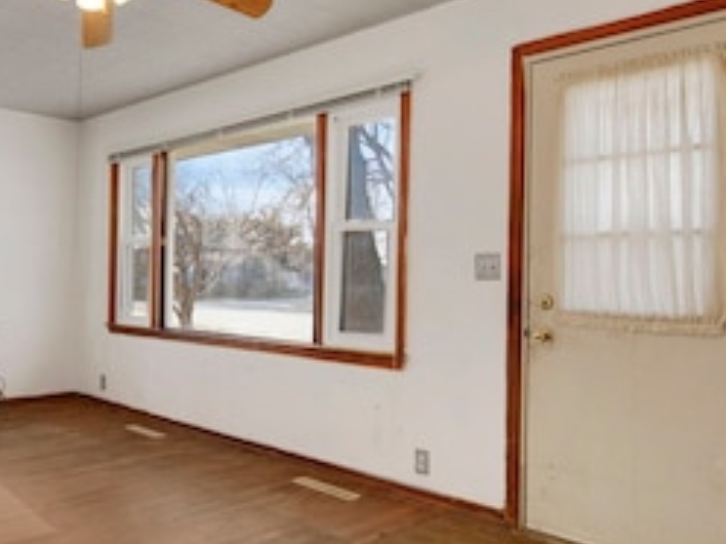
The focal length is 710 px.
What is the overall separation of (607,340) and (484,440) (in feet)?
2.53

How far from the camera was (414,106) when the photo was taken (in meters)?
4.00

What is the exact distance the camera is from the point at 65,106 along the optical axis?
5.60 metres

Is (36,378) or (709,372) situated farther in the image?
(36,378)

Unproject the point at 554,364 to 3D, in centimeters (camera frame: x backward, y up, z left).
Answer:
(-351, -41, -79)

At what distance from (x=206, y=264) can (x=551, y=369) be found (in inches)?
108

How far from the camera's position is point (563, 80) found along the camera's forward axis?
351 cm

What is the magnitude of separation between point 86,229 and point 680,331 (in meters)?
4.79

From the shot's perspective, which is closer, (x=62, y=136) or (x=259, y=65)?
(x=259, y=65)

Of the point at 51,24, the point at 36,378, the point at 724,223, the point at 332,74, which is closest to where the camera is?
the point at 724,223

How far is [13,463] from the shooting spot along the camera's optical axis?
3949mm

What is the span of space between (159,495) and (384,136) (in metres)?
2.38

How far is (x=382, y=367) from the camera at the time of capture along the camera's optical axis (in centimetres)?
410

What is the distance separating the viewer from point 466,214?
380 cm

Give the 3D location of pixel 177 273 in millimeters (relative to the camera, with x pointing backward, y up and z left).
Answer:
(-5490, -9, 1540)

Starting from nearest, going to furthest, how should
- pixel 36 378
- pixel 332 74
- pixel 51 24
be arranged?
pixel 51 24
pixel 332 74
pixel 36 378

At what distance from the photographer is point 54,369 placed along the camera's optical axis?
236 inches

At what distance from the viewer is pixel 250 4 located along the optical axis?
268 centimetres

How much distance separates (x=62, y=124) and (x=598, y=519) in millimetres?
5181

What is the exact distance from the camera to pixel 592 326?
3.41 m

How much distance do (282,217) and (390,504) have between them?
198cm

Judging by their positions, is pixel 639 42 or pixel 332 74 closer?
pixel 639 42

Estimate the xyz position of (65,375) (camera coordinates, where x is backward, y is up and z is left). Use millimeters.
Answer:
(-6095, -966, 2782)
